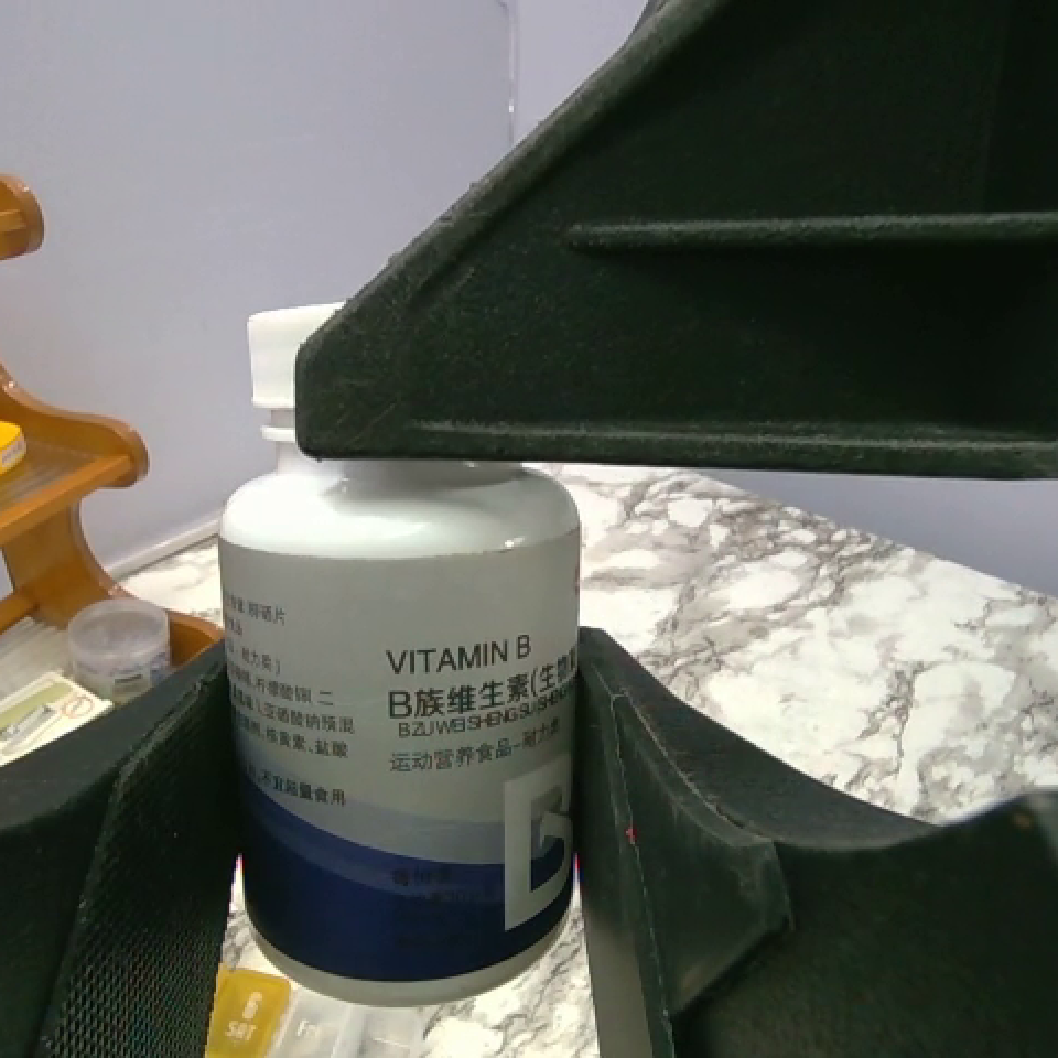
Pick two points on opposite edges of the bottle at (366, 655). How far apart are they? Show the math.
Actual size ≈ 4.5 cm
Endpoints: (228, 655), (576, 655)
Size in pixels = 576 - 228 = 348 px
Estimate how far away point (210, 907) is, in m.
0.109
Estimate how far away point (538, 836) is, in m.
0.113
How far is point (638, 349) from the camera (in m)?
0.092
